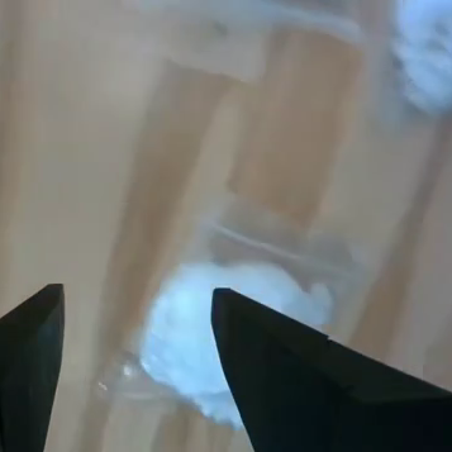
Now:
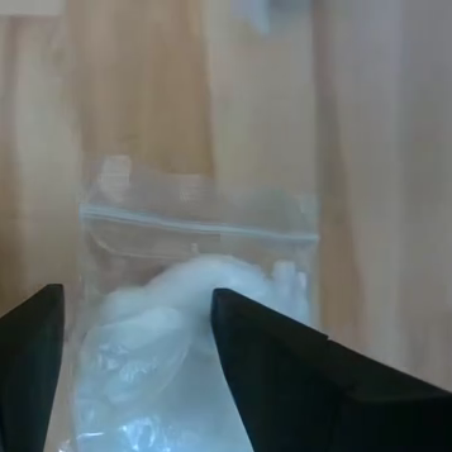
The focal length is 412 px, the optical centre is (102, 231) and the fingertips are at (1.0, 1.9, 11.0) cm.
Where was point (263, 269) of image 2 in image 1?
[300, 285]
